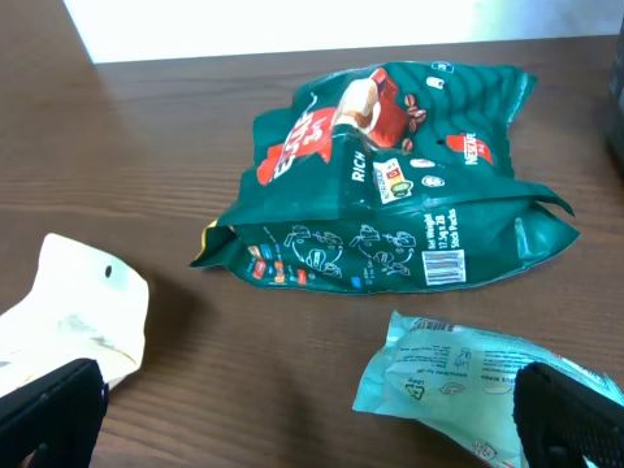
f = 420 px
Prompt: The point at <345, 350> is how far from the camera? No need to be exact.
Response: 26 centimetres.

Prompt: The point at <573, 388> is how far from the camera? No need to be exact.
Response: 8 centimetres.

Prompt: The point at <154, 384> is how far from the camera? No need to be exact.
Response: 26 centimetres.

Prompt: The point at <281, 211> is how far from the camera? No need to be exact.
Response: 25 centimetres.

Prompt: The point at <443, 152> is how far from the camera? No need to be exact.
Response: 30 centimetres.

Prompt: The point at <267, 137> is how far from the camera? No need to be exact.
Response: 39 centimetres.

